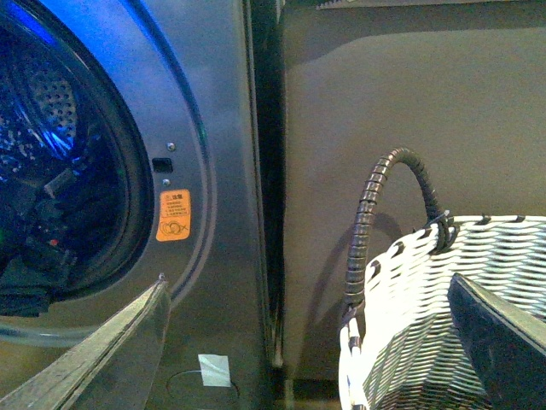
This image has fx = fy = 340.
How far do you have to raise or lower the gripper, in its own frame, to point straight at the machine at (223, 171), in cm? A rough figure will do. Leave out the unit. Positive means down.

6

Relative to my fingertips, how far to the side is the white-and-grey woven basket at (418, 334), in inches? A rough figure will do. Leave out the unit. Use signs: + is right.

6

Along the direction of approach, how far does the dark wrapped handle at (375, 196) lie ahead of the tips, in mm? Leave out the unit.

105

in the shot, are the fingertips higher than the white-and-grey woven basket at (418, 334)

yes

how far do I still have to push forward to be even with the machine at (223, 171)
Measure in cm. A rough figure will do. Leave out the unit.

21

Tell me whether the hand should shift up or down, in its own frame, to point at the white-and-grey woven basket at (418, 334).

down

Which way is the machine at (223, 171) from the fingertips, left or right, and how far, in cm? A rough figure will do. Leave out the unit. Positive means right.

-6

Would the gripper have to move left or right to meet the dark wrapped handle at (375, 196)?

right

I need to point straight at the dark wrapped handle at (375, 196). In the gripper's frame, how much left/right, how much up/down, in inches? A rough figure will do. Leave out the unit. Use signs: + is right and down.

2, 1

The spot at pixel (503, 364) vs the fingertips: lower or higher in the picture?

lower

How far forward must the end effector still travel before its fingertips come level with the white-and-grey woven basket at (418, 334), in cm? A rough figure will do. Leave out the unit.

17

